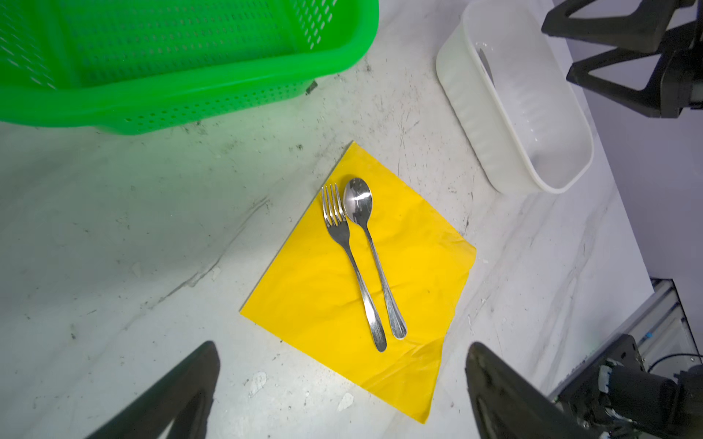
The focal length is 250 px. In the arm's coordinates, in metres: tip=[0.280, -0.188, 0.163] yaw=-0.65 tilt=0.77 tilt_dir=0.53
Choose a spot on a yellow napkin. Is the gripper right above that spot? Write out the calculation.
Yellow napkin: pixel (304, 302)
Where the gripper would land: (288, 314)
Offset right in the image ≈ 0.013 m
Offset up in the image ≈ 0.009 m
Image right, in the arm's axes = (cos(yaw), sin(yaw)) = (cos(-0.65), sin(-0.65)) = (0.796, -0.605)
Image up, in the arm's axes = (-sin(yaw), cos(yaw)) = (0.605, 0.796)
Move = offset right × image right + offset up × image up = 0.013 × (0.796, -0.605) + 0.009 × (0.605, 0.796) = (0.016, -0.001) m
Goal = tip + move = (0.280, -0.188) + (0.016, -0.001) = (0.296, -0.189) m
Length of the move = √(0.016² + (-0.001)²) = 0.016 m
Lined up (within 0.02 m)? 0.016 < 0.02, so yes
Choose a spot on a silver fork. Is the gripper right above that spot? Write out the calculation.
Silver fork: pixel (335, 218)
Where the gripper would land: (288, 314)
Offset right in the image ≈ 0.043 m
Offset up in the image ≈ 0.085 m
Image right, in the arm's axes = (cos(yaw), sin(yaw)) = (cos(-0.65), sin(-0.65)) = (0.796, -0.605)
Image up, in the arm's axes = (-sin(yaw), cos(yaw)) = (0.605, 0.796)
Move = offset right × image right + offset up × image up = 0.043 × (0.796, -0.605) + 0.085 × (0.605, 0.796) = (0.086, 0.042) m
Goal = tip + move = (0.280, -0.188) + (0.086, 0.042) = (0.366, -0.146) m
Length of the move = √(0.086² + 0.042²) = 0.096 m
Lined up (within 0.02 m)? 0.096 ≥ 0.02, so no
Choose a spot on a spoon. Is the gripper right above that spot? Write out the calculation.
Spoon: pixel (357, 192)
Where the gripper would land: (288, 314)
Offset right in the image ≈ 0.061 m
Offset up in the image ≈ 0.108 m
Image right, in the arm's axes = (cos(yaw), sin(yaw)) = (cos(-0.65), sin(-0.65)) = (0.796, -0.605)
Image up, in the arm's axes = (-sin(yaw), cos(yaw)) = (0.605, 0.796)
Move = offset right × image right + offset up × image up = 0.061 × (0.796, -0.605) + 0.108 × (0.605, 0.796) = (0.114, 0.049) m
Goal = tip + move = (0.280, -0.188) + (0.114, 0.049) = (0.394, -0.139) m
Length of the move = √(0.114² + 0.049²) = 0.124 m
Lined up (within 0.02 m)? 0.124 ≥ 0.02, so no
